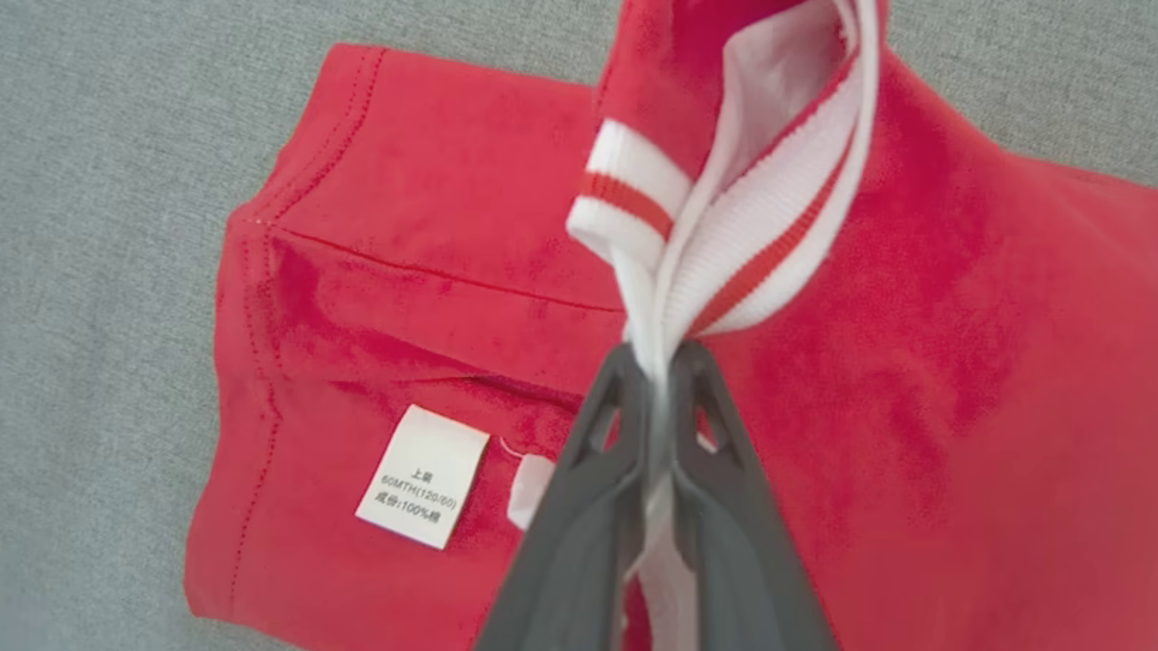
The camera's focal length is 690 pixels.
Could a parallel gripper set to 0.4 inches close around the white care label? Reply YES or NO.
NO
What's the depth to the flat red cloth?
6.4 inches
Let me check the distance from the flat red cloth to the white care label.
6.0 inches
